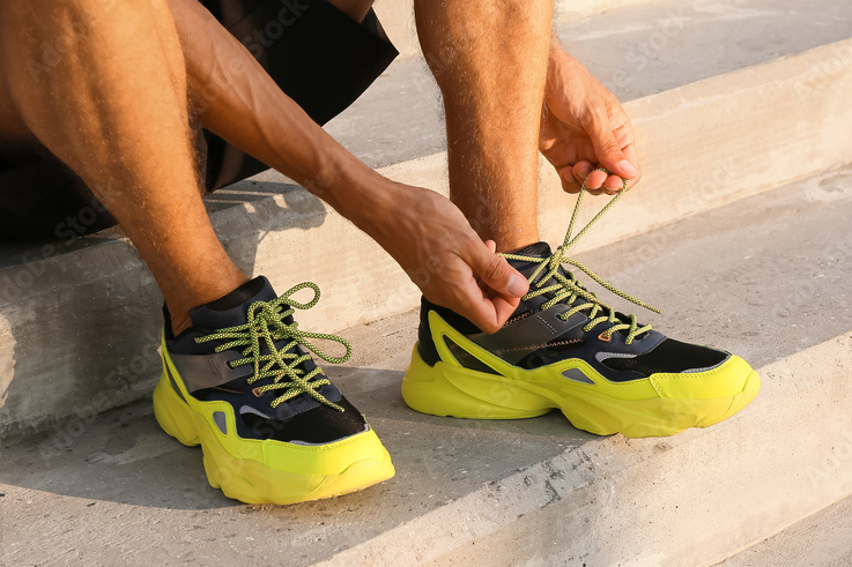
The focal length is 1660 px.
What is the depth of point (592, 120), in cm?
147.0
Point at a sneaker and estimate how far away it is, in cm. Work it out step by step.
Location: (571, 360)
Edge pixels: (419, 340), (758, 385)
Size in the image = √((758 - 419)² + (385 - 340)²) = 342 px
Actual size ≈ 28.3 cm
Distance = focal length · actual size / size in the image = 1660 · 28.3 / 342 = 137.4 cm
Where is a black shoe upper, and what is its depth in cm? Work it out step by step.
Location: (565, 337)
Edge pixels: (422, 314), (725, 358)
Size in the image = √((725 - 422)² + (358 - 314)²) = 306 px
Actual size ≈ 25.2 cm
Distance = focal length · actual size / size in the image = 1660 · 25.2 / 306 = 136.7 cm
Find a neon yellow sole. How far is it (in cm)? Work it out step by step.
Location: (580, 400)
Edge pixels: (400, 389), (750, 400)
Size in the image = √((750 - 400)² + (400 - 389)²) = 350 px
Actual size ≈ 28.9 cm
Distance = focal length · actual size / size in the image = 1660 · 28.9 / 350 = 137.1 cm
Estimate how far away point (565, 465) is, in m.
1.34
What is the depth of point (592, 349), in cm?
136.3
